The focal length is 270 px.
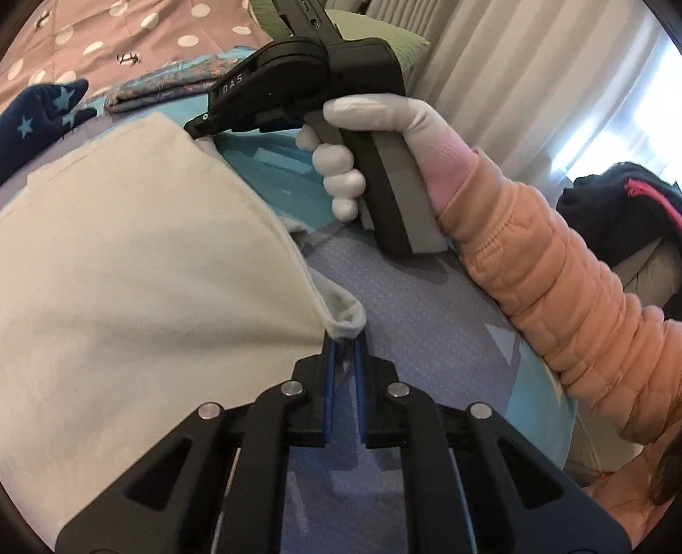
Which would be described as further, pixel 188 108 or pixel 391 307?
pixel 188 108

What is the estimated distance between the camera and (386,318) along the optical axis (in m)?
0.15

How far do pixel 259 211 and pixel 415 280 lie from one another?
0.11m

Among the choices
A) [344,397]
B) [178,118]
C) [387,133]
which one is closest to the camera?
[344,397]

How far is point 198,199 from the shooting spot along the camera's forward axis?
0.14 metres

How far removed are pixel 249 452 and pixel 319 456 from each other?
0.06 meters

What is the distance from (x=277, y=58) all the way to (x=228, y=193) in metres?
0.08

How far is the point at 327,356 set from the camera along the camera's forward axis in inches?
3.95

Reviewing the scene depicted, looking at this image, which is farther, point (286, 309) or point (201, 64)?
point (201, 64)

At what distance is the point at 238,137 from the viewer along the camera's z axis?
0.676ft

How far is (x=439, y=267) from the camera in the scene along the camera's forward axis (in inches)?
7.43

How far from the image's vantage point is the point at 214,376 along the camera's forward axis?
103mm

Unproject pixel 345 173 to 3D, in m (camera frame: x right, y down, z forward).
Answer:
(0.003, -0.063, 0.154)

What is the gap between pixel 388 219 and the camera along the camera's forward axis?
0.16 metres

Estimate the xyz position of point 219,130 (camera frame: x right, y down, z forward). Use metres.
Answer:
(-0.098, -0.117, 0.177)

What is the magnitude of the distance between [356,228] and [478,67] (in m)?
1.04

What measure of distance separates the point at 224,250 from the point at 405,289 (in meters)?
0.11

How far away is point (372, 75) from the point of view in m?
0.12

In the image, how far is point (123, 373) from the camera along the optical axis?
8.6 cm

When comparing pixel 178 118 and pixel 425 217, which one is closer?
pixel 425 217

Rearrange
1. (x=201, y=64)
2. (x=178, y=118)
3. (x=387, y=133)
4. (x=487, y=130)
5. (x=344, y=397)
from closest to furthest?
(x=344, y=397), (x=387, y=133), (x=178, y=118), (x=201, y=64), (x=487, y=130)

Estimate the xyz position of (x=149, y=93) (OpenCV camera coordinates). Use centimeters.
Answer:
(-22.8, -21.4, 19.8)

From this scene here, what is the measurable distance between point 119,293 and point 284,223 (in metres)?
0.10
